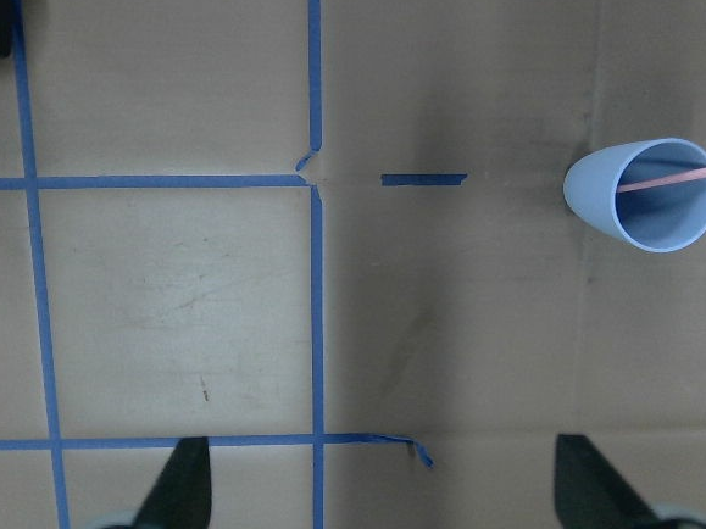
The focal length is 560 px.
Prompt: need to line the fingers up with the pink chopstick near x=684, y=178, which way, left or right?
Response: right

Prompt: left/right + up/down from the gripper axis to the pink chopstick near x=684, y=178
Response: 23.1 cm to the right, 7.5 cm up

